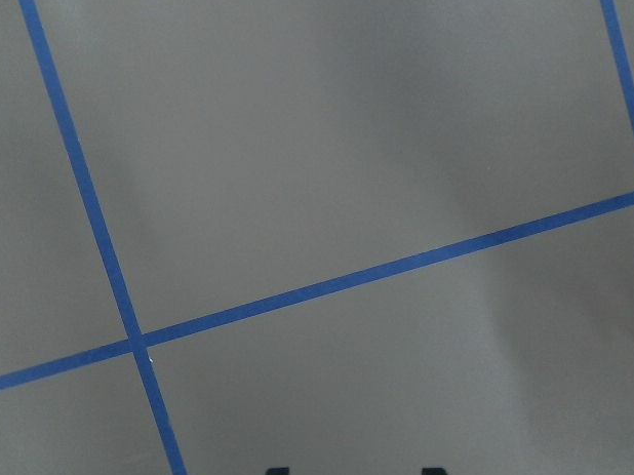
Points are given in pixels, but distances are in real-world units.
### How far off is the point at <485, 463> from the point at <104, 92>? A rough figure will do. Reply in plain English.
Measured in 3D, the distance from the point at <104, 92> to the point at <485, 463> is 0.39 m.

### Let me know the depth of the point at <63, 49>. A rough figure will do. Reply in plain English.
From where the picture was taken, the point at <63, 49> is about 0.33 m away.

### What is the depth value of the point at <485, 463>? A rough figure will do. Reply in plain English.
The distance between the camera and the point at <485, 463> comes out to 0.37 m.

